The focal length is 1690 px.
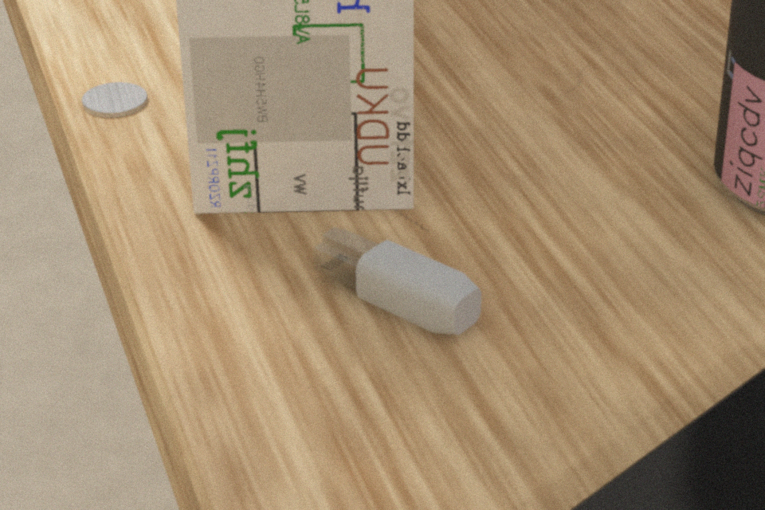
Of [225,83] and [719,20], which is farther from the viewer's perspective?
[719,20]

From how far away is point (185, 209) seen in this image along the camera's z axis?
46.2cm

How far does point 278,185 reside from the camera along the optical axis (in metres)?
0.455

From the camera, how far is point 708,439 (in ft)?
1.195

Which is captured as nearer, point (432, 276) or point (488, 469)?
point (488, 469)

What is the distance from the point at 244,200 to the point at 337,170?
0.027 meters

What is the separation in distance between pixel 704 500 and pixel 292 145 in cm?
15.7

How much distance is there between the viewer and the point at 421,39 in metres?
0.550

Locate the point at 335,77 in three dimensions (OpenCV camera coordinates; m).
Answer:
(-0.012, -0.046, 0.438)

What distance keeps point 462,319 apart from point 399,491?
0.058 meters

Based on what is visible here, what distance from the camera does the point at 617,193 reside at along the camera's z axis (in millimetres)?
467

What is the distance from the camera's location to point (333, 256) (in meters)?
0.423

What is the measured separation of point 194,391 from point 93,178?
10.5 centimetres

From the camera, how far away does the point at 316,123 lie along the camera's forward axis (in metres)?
0.445

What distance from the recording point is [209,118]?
1.454 feet

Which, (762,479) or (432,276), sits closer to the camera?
(762,479)

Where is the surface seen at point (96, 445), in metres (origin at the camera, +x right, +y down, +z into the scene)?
(-0.279, 0.186, 1.648)
